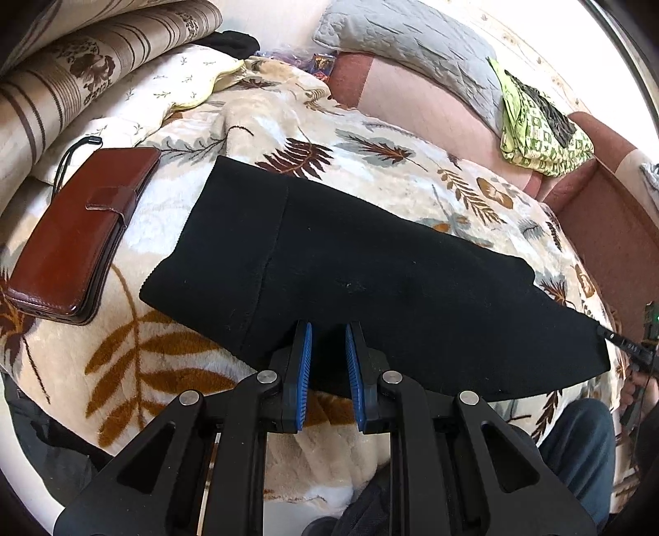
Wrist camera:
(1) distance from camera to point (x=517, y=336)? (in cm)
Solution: About 16.2 cm from the camera.
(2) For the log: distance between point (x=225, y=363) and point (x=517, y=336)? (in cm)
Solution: They're about 21.2 cm apart.
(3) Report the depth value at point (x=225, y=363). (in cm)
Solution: About 10.9 cm.
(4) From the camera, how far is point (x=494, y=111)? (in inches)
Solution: Somewhere near 19.9 in.
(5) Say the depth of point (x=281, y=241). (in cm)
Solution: Around 14.6 cm.
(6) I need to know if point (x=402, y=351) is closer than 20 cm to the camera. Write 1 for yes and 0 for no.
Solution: 1
